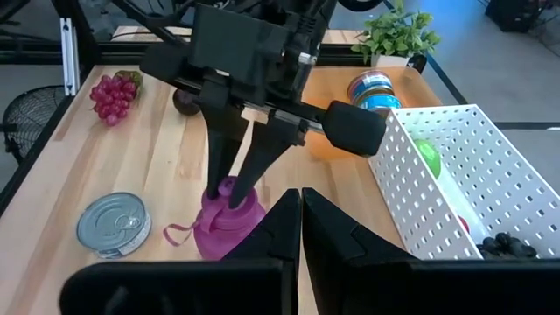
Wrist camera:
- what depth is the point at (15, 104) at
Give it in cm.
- 100.0 cm
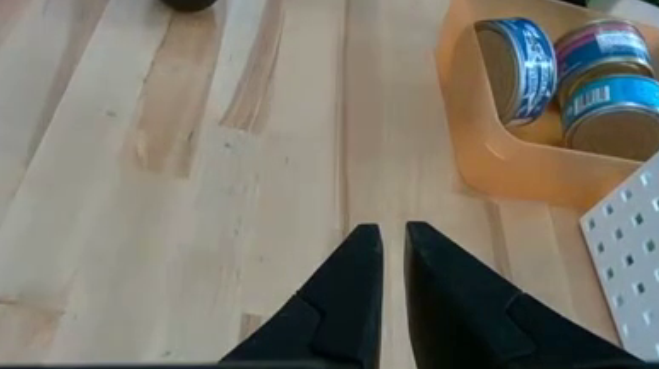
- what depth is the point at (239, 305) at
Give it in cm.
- 30.7 cm
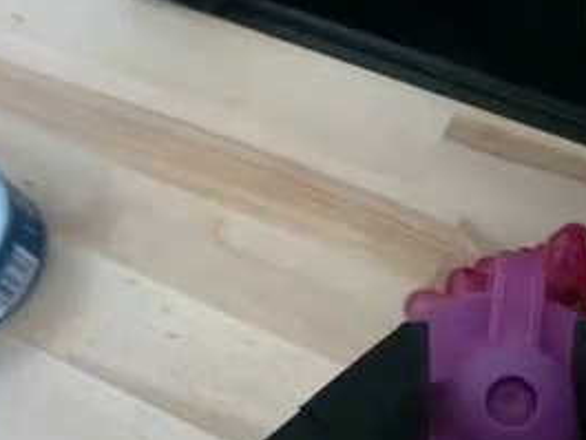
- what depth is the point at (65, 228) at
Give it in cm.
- 35.5 cm
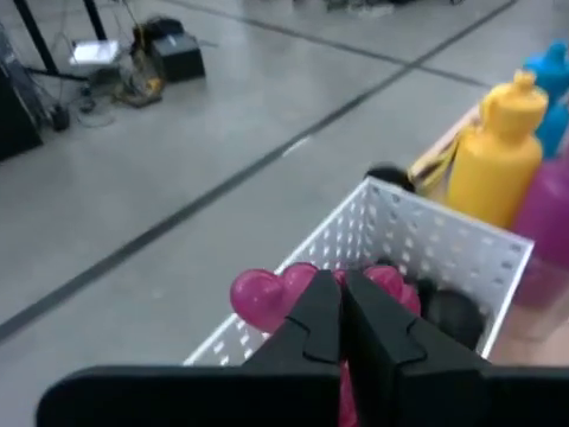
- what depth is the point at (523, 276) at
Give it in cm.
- 30.8 cm
